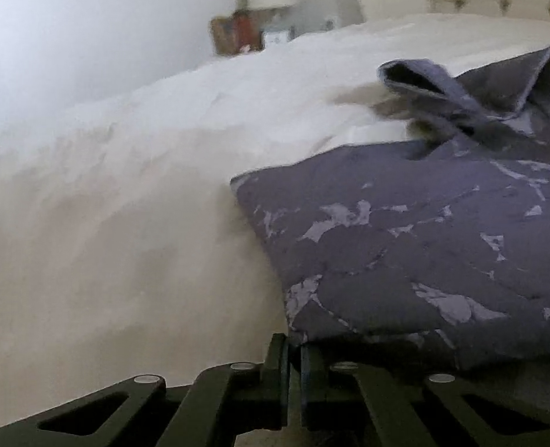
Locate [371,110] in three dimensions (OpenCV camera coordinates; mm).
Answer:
(101, -120, 448)

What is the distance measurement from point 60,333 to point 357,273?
136 millimetres

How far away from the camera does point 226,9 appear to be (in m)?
1.538

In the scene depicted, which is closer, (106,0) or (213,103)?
(213,103)

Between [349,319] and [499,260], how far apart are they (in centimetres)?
7.8

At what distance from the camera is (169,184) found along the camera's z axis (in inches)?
12.25

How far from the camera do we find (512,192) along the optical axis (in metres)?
0.233

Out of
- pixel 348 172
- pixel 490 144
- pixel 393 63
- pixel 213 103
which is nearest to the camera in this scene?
pixel 348 172

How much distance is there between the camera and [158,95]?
0.591 meters

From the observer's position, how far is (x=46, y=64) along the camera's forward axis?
1.056 metres

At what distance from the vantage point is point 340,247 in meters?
0.185

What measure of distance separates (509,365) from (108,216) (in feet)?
0.808

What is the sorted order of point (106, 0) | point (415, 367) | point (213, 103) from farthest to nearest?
1. point (106, 0)
2. point (213, 103)
3. point (415, 367)

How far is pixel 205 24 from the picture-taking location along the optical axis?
1.487 metres

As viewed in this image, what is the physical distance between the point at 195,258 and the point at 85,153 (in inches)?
8.98

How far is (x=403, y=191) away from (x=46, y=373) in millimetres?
198

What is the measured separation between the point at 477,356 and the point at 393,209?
0.096 m

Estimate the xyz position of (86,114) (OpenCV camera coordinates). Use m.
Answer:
(-0.246, -0.144, 0.524)

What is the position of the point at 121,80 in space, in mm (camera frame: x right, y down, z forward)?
(-488, -456, 1285)

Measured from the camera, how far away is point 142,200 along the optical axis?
29.4cm

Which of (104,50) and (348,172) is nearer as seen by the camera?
(348,172)

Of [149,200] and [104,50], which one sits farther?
[104,50]

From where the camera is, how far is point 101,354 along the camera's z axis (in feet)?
0.555
